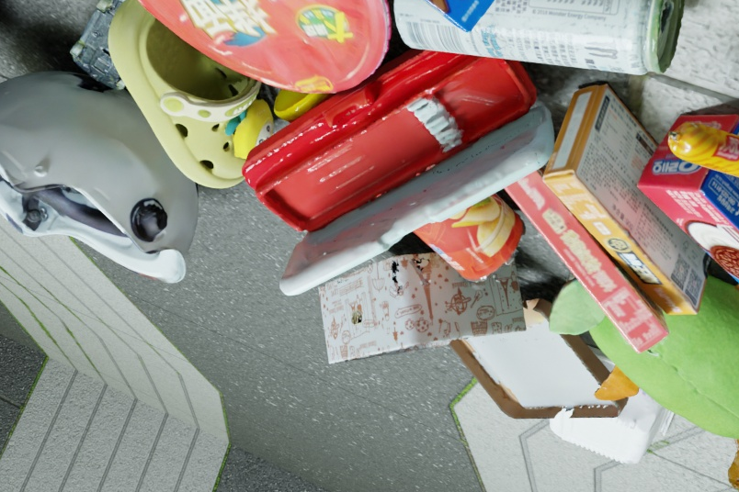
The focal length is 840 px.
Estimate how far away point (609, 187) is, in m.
0.530
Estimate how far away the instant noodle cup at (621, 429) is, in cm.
89.4
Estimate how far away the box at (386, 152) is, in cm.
53.1
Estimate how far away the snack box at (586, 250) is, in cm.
57.2
